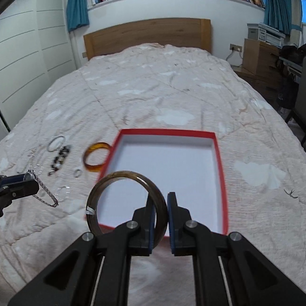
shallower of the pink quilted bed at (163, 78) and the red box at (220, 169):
the red box
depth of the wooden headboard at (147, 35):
1260 millimetres
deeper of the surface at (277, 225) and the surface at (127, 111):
the surface at (127, 111)
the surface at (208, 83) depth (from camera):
588 millimetres
